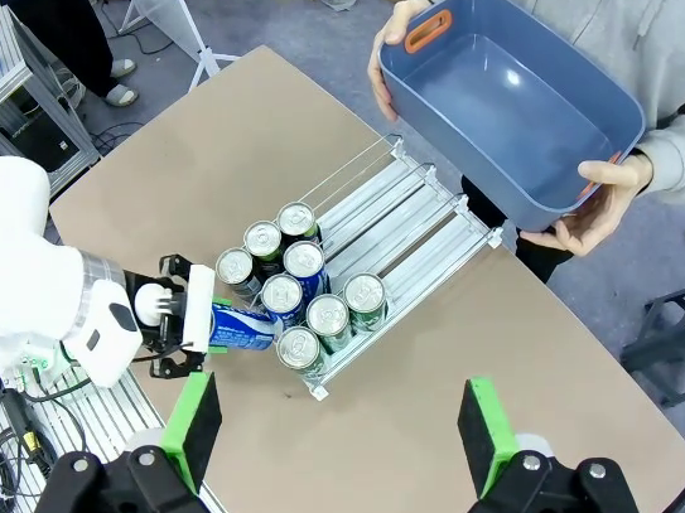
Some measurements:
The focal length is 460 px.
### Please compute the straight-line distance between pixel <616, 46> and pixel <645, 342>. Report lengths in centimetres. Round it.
130

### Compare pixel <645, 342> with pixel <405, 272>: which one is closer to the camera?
pixel <405, 272>

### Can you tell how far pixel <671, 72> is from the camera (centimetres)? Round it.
40

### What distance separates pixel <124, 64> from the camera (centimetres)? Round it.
211

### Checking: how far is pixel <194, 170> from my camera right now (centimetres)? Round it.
82

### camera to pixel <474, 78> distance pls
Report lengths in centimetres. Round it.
58

